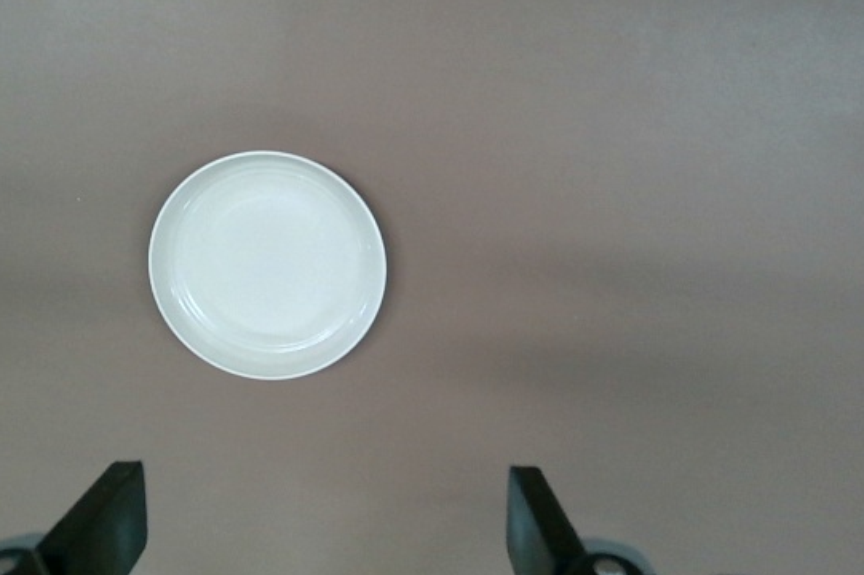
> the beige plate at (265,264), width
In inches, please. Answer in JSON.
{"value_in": 7.9}
